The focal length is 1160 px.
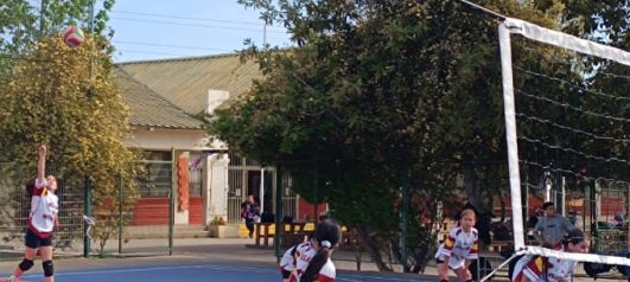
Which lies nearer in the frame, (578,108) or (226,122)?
(578,108)

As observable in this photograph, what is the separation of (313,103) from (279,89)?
1352 mm

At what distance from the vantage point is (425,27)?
934 inches

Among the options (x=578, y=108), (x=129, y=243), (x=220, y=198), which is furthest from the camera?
(x=220, y=198)

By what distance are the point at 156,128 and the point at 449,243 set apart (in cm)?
2493

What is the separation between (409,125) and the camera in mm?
24991

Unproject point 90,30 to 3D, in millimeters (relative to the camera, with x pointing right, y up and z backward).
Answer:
(-5695, 2820, -29740)

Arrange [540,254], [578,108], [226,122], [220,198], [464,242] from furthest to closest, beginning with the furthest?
[220,198], [226,122], [578,108], [464,242], [540,254]

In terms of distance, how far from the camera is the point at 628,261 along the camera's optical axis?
38.2 ft

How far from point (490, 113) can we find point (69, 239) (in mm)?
12023

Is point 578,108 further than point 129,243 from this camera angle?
No

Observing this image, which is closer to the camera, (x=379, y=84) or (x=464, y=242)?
(x=464, y=242)

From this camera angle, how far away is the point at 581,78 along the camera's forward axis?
22178 millimetres

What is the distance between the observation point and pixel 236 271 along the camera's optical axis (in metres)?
25.7

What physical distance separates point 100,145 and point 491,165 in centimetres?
984

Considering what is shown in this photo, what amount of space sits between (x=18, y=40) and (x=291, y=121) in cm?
806

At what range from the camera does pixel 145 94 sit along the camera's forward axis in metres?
44.2

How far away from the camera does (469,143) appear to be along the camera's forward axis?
24.4 m

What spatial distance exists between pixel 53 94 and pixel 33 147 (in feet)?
4.46

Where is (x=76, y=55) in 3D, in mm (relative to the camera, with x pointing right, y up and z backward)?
(-5743, 2073, -28208)

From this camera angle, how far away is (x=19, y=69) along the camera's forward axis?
28.0 meters

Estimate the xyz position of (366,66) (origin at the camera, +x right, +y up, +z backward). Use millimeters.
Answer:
(1094, 1587, -24823)

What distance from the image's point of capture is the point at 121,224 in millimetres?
29720
